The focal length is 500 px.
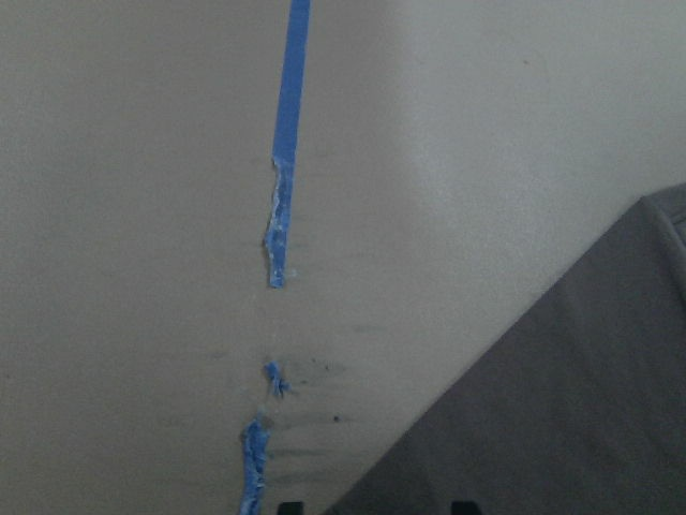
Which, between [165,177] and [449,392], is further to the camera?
[165,177]

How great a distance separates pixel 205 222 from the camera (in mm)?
197

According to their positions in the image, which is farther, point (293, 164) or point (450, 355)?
point (293, 164)

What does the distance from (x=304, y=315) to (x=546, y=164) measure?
0.454 ft

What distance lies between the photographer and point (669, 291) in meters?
0.214

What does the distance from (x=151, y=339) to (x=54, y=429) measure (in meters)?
0.040

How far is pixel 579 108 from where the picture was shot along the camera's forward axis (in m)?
0.257

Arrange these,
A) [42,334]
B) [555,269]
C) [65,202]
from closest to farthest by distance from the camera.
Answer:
[42,334], [65,202], [555,269]

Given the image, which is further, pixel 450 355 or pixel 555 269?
pixel 555 269

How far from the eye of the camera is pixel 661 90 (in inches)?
10.76

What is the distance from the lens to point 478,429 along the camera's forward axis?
17.8 centimetres

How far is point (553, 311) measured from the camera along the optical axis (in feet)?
0.666

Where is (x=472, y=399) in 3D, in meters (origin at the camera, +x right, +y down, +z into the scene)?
(0.047, 0.051, 0.182)

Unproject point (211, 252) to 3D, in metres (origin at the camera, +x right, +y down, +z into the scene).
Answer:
(-0.051, -0.003, 0.192)

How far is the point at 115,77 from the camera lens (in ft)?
0.725

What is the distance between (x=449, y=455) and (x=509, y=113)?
0.166 metres

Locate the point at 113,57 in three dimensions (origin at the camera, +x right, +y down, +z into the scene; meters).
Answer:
(-0.105, -0.092, 0.226)

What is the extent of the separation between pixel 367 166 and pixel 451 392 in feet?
0.333

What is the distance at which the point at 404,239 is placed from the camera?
207 millimetres

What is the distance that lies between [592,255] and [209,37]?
0.204 m

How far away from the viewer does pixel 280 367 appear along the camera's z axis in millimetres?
177

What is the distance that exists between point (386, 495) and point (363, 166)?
131mm

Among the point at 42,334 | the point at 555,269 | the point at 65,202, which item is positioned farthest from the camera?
the point at 555,269
